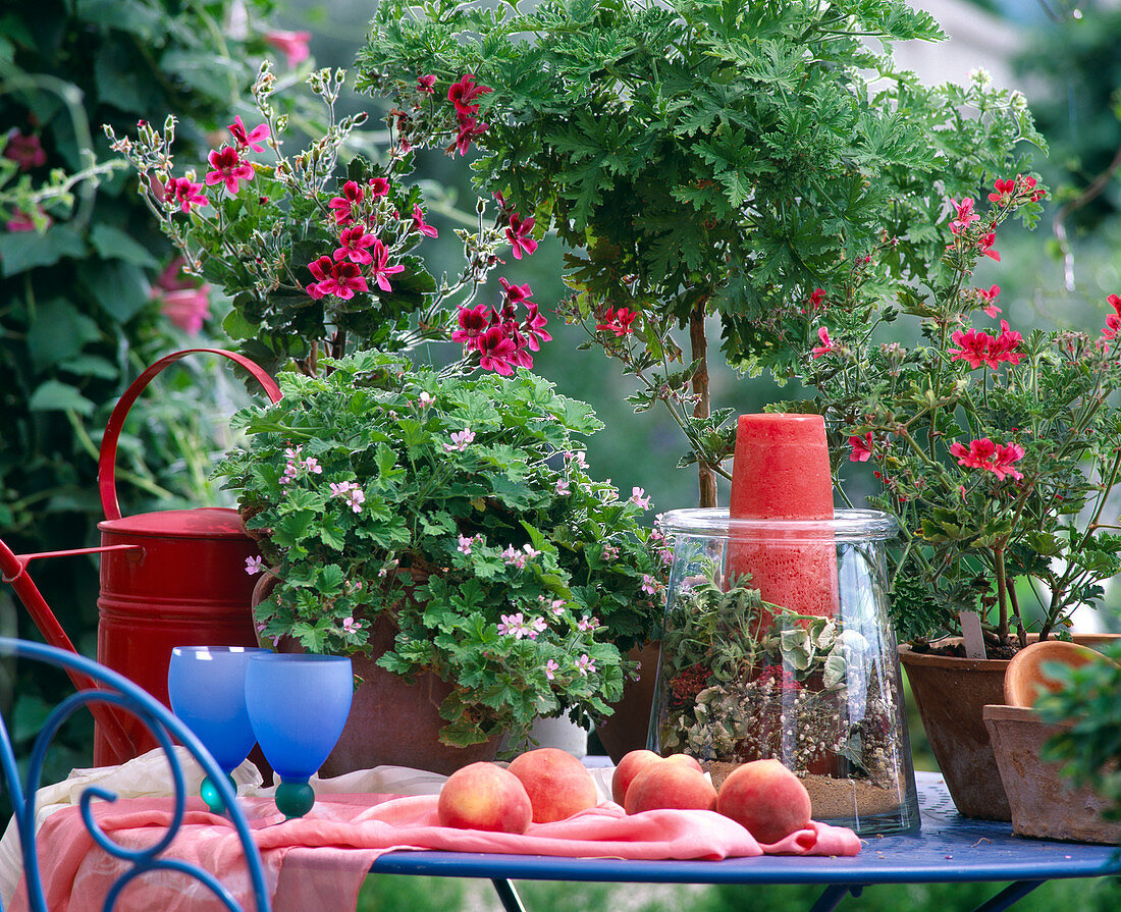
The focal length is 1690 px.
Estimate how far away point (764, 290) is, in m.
1.640
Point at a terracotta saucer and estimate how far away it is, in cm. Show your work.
Position in the image: (1033, 673)
Opposite edges: (1005, 691), (1087, 646)
Size in the image = √((1087 − 1005)² + (691 − 646)²) = 94 px
Physical size ≈ 8.2 cm
Depth = focal length × physical size / size in the image = 1690 × 8.2 / 94 = 147.4 cm
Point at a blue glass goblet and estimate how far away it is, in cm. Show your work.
Position in the image: (213, 705)
Opposite edges: (204, 646), (224, 810)
Size in the image = √((224 − 204)² + (810 − 646)²) = 165 px
Physical size ≈ 13.8 cm
Depth = focal length × physical size / size in the image = 1690 × 13.8 / 165 = 141.3 cm
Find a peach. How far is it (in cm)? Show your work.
Position in the image: (764, 800)
Opposite edges: (724, 783), (808, 818)
Size in the image = √((808 − 724)² + (818 − 783)²) = 91 px
Physical size ≈ 7.3 cm
Depth = focal length × physical size / size in the image = 1690 × 7.3 / 91 = 135.6 cm
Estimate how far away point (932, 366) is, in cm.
159.3
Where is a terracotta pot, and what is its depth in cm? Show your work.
Position in the image: (960, 727)
Opposite edges: (942, 656), (986, 818)
Size in the image = √((986 − 942)² + (818 − 656)²) = 168 px
Physical size ≈ 15.2 cm
Depth = focal length × physical size / size in the image = 1690 × 15.2 / 168 = 152.9 cm
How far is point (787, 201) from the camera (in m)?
1.600
